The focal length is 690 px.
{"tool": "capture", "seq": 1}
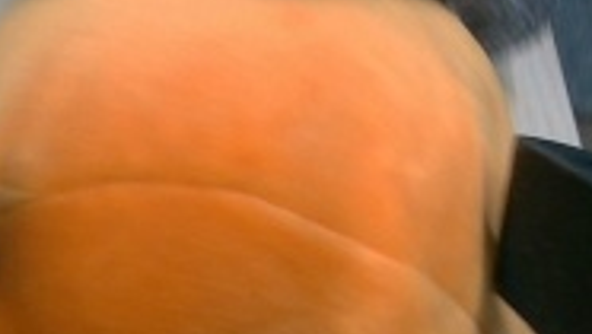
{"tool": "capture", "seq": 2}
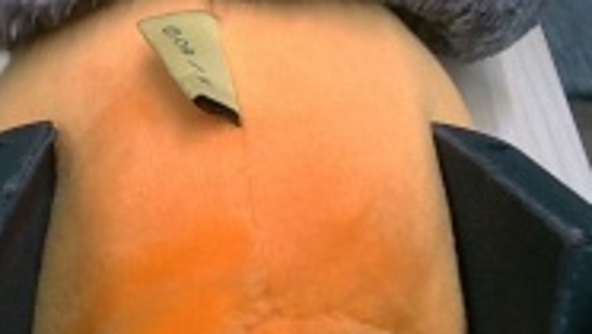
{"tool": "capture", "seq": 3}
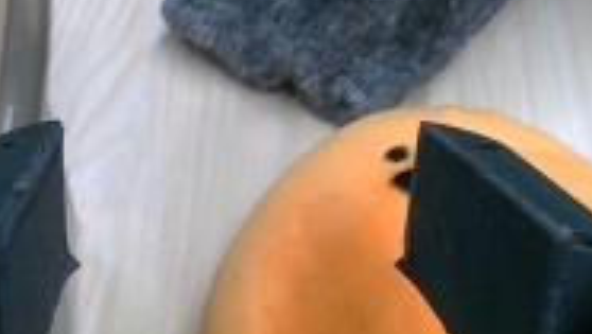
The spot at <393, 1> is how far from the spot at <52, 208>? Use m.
0.256

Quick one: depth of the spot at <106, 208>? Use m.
0.289

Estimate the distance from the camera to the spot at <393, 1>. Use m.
0.321

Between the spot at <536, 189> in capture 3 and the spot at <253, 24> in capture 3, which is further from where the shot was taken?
spot at <253, 24> in capture 3

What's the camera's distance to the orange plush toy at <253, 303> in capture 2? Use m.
0.080

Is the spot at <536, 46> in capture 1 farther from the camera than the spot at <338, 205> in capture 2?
yes

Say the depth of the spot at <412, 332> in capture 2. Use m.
0.086

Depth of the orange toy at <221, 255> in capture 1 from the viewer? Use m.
0.085

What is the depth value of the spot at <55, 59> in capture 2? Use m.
0.098

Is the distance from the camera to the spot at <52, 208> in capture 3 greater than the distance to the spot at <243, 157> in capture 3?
no

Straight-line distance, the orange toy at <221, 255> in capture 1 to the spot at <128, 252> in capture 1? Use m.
0.012

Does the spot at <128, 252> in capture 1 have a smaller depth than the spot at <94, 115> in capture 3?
yes

